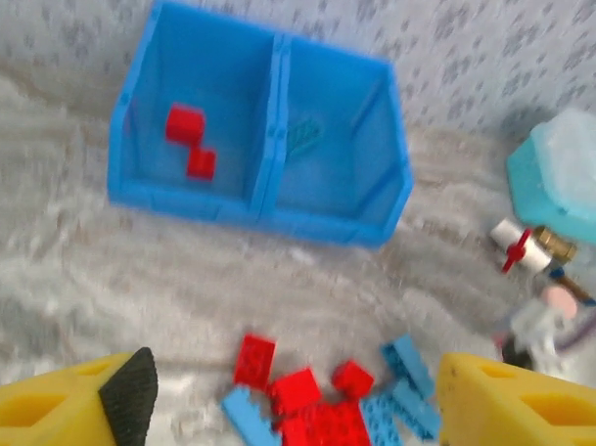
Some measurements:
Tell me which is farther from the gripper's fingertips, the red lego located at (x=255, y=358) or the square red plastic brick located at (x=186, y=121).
The square red plastic brick
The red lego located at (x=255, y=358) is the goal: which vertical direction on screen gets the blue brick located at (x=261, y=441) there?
Up
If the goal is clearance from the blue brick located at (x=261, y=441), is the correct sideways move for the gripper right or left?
Right
